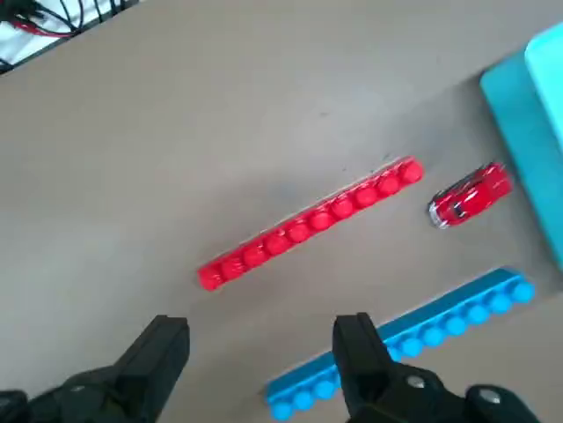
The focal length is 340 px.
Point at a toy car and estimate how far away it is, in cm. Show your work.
Location: (471, 195)
Endpoints: (460, 180), (480, 212)
Span in pixels = √((480 − 460)² + (212 − 180)²) = 38 px
Actual span ≈ 5.0 cm
Depth = focal length × actual span / span in pixels = 340 × 5.0 / 38 = 44.7 cm
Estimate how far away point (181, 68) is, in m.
0.436
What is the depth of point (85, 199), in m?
0.456
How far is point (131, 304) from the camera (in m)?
0.475
